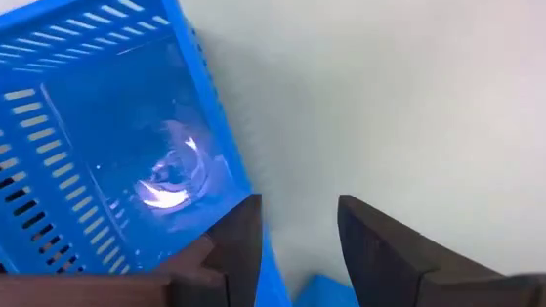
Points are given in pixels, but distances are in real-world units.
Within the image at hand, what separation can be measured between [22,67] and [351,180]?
0.170m

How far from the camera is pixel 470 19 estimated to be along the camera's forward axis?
0.152 metres

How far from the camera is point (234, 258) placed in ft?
0.214

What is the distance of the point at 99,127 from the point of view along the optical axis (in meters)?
0.168

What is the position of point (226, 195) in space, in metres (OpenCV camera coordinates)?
(-0.027, 0.024, 0.182)

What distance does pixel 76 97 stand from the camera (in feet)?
0.536

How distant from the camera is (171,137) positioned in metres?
0.170

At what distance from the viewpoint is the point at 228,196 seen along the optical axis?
0.182 meters

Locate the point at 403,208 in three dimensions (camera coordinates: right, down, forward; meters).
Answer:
(0.078, 0.033, 0.189)

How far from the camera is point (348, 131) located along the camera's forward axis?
0.172 meters

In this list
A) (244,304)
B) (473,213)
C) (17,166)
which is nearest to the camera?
(244,304)

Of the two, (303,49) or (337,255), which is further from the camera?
(337,255)

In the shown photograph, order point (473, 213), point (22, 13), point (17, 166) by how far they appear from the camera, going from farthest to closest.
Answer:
point (473, 213) > point (17, 166) > point (22, 13)

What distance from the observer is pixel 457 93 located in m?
0.165

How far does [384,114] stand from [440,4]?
5.8 cm

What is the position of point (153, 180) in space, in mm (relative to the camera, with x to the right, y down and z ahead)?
(-68, 15, 179)

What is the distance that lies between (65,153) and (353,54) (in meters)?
0.160

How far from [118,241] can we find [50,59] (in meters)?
0.109

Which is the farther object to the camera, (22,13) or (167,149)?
(167,149)

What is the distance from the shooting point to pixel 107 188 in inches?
7.13

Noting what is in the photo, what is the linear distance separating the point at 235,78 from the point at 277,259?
0.116 meters

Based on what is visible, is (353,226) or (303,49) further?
(303,49)

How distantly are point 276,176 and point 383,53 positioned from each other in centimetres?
8.6
